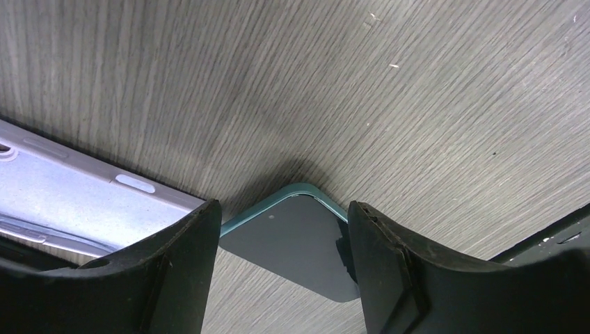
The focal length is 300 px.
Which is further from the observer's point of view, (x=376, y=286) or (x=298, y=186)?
(x=298, y=186)

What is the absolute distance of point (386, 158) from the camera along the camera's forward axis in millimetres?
161

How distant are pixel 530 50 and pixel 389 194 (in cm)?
9.5

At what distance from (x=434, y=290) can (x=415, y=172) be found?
0.375ft

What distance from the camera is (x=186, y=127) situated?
0.471ft

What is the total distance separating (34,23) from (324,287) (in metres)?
0.228

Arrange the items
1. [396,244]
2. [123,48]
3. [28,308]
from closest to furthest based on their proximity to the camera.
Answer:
[28,308], [396,244], [123,48]

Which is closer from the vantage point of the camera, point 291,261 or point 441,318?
point 441,318

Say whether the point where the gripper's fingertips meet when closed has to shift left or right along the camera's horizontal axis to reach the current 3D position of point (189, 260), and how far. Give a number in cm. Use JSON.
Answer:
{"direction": "left", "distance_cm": 3.1}

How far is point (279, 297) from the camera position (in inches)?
10.37

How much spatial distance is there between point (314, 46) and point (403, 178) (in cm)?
9.3

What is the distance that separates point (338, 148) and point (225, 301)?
0.189 meters

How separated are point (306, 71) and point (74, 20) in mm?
89

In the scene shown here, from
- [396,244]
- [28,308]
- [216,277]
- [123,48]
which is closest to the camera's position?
[28,308]

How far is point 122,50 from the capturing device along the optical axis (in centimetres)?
11.8

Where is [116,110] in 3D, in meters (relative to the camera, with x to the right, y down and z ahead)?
(-0.081, -0.026, 0.136)

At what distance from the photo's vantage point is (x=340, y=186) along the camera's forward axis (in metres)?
0.174

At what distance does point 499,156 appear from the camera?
0.163 m

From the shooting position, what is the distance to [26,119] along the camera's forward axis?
13.7 cm

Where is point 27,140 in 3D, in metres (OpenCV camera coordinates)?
(-0.122, -0.013, 0.136)

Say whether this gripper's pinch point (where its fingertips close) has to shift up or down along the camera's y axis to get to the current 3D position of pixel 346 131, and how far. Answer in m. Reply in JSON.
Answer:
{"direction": "up", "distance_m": 0.036}

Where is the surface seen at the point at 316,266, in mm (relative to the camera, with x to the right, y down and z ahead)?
(16, 70, 212)

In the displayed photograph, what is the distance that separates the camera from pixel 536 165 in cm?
16.9

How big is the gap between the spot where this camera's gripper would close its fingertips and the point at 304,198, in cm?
1.3

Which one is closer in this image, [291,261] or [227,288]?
[291,261]

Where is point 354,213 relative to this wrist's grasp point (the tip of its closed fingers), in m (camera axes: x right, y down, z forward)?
(0.030, 0.002, -0.014)

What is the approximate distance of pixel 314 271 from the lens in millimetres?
216
